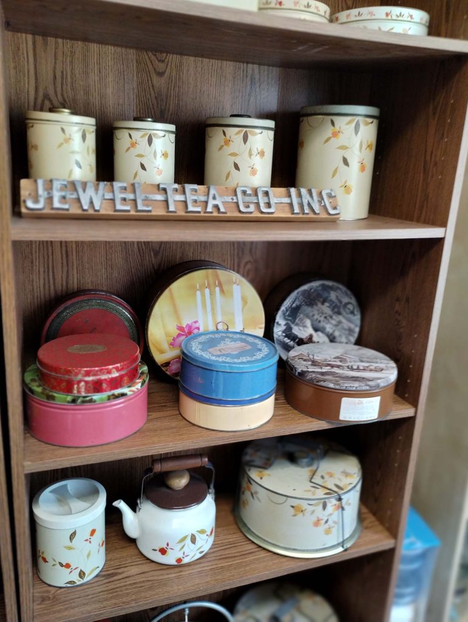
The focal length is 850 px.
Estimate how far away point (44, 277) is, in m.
1.60
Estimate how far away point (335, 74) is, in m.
1.71
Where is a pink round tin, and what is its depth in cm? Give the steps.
Location: (87, 420)
Opposite edges: (28, 425), (147, 414)
Size in pixels = √((147 - 28)² + (425 - 414)²) = 120 px
Actual size ≈ 20.2 cm
Distance = focal length · actual size / size in pixels = 850 · 20.2 / 120 = 143.1 cm
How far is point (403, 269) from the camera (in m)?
1.69
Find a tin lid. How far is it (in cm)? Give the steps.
Location: (80, 399)
Opposite edges: (24, 389), (144, 386)
Size in pixels = √((144 - 24)² + (389 - 386)²) = 120 px
Actual size ≈ 20.4 cm
Distance = focal length · actual size / size in pixels = 850 · 20.4 / 120 = 144.5 cm
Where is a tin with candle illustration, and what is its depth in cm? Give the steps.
Location: (199, 309)
Opposite edges: (147, 334), (250, 284)
Size in pixels = √((250 - 147)² + (334 - 284)²) = 114 px
Actual size ≈ 22.3 cm
Distance = focal length · actual size / size in pixels = 850 · 22.3 / 114 = 166.3 cm
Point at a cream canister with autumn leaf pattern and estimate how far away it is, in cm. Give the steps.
Location: (299, 497)
Opposite edges: (240, 467), (360, 526)
Size in pixels = √((360 - 240)² + (526 - 467)²) = 134 px
Actual size ≈ 26.9 cm
Distance = focal length · actual size / size in pixels = 850 · 26.9 / 134 = 170.6 cm
